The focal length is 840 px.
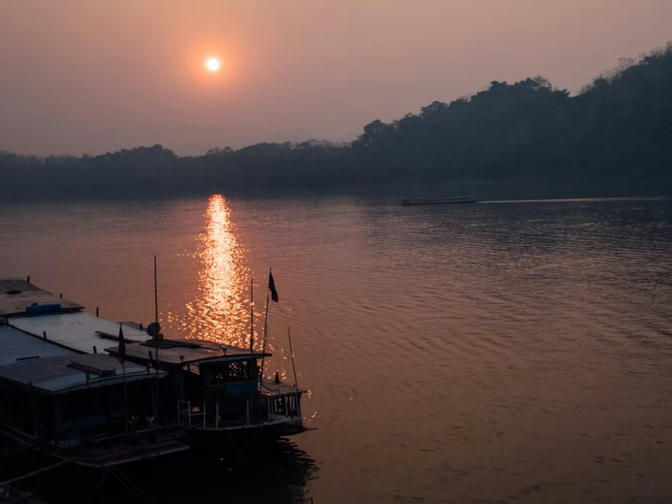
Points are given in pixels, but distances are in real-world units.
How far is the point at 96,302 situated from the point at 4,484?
1155 inches

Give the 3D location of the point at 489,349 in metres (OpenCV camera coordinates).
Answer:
(5.93, 3.80, 32.07)

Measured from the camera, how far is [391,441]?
897 inches

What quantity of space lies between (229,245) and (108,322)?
162 feet

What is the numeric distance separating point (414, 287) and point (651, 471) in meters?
28.4

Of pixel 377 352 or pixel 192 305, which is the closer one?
pixel 377 352

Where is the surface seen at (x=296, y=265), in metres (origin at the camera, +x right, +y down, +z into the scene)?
(-2.72, 0.95, 62.18)

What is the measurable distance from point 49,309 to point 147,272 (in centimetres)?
3114

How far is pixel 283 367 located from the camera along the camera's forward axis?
31554 millimetres

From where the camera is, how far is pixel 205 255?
2829 inches

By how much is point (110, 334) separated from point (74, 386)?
266 inches

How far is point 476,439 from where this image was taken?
73.3 ft

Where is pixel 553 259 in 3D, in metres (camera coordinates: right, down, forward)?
(14.60, 0.54, 55.20)

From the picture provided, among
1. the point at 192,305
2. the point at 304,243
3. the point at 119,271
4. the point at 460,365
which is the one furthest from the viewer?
the point at 304,243

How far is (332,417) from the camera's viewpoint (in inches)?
994

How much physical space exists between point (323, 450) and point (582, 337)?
14.8 metres

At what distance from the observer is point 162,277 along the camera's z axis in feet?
193

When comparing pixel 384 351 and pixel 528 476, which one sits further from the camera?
pixel 384 351

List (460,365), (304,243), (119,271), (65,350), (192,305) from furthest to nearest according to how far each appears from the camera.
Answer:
(304,243), (119,271), (192,305), (460,365), (65,350)

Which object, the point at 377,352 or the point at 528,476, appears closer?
the point at 528,476

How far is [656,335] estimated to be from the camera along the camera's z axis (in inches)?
1280

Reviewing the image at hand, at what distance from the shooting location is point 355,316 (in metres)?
40.5

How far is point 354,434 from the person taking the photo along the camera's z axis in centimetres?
2354
